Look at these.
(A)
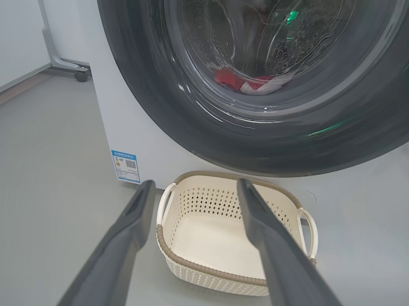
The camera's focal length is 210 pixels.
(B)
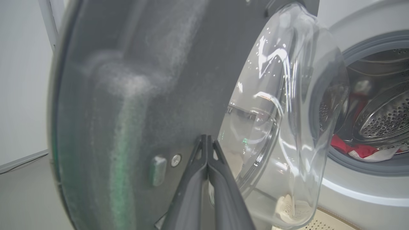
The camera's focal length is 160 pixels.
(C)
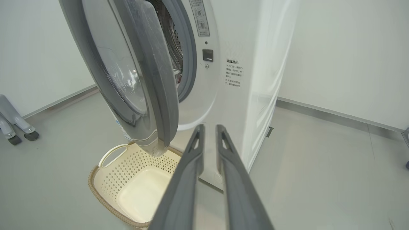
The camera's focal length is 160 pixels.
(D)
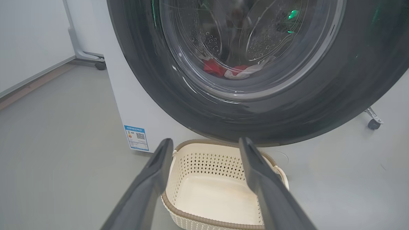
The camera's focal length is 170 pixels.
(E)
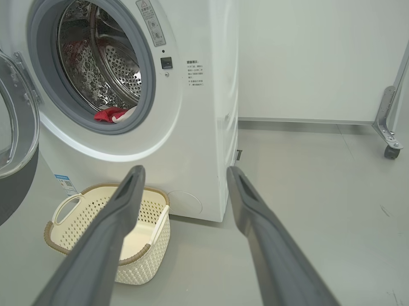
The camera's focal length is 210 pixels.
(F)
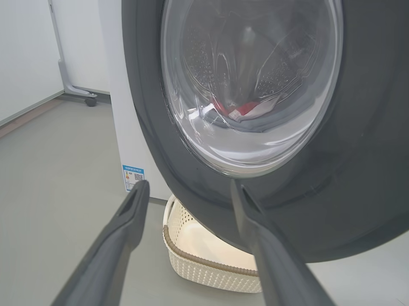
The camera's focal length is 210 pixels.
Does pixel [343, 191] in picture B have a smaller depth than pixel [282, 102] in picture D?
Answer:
no
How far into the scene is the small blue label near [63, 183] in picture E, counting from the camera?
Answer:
66.0 cm
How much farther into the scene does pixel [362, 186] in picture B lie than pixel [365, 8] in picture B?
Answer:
13.0 cm
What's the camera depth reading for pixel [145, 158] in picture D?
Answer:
52.9 cm
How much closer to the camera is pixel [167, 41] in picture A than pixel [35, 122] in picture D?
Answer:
21.4 cm
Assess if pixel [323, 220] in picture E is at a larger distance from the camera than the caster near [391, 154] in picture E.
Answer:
no
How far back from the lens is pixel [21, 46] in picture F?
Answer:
73.4 cm
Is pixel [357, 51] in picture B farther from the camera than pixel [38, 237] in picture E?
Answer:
no
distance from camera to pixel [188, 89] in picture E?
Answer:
41.1 cm
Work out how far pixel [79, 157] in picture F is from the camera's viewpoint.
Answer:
63.9 cm
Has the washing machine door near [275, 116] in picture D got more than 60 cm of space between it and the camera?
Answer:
no
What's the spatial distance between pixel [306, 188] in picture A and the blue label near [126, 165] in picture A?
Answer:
43.7 cm
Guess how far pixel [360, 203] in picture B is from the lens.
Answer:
39.5 cm
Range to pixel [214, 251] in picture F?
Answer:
47.8 cm
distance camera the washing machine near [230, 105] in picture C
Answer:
31.4 cm
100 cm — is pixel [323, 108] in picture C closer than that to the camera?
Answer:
yes
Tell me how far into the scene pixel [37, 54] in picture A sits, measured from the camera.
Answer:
84.7 cm
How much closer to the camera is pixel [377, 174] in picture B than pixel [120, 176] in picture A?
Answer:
18.3 cm
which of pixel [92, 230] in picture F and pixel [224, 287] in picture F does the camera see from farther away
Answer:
pixel [92, 230] in picture F
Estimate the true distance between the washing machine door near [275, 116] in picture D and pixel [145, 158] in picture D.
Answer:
40.1 cm
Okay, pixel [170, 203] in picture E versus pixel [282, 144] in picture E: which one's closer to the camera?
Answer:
pixel [170, 203] in picture E
